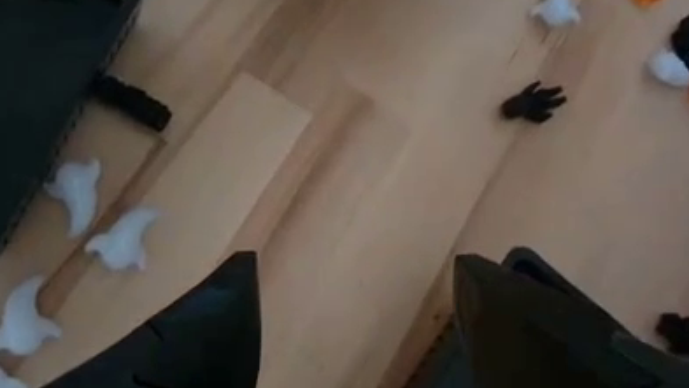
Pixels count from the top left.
[request] If the white ghost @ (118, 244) were pushed farther away from the gripper in the camera view, which side of the gripper would it end up on, left or right?
[reply] Left.
[request] Left or right: which direction should I push the white ghost to close its gap with the photo's centre line?
[reply] Right.
